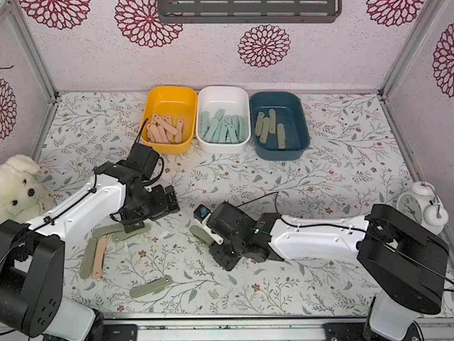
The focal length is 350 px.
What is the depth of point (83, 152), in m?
1.081
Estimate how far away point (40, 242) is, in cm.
46.6
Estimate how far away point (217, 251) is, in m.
0.785
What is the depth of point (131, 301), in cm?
81.4
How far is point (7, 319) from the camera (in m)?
0.436
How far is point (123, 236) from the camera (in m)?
0.909
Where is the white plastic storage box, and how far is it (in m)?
(234, 100), 1.170 m
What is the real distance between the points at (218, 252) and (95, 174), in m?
0.339
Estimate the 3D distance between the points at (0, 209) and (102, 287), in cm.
29.2
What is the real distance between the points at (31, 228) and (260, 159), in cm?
71.4
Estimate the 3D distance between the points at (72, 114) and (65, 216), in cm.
74.0
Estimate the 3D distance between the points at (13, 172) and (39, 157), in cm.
28.3
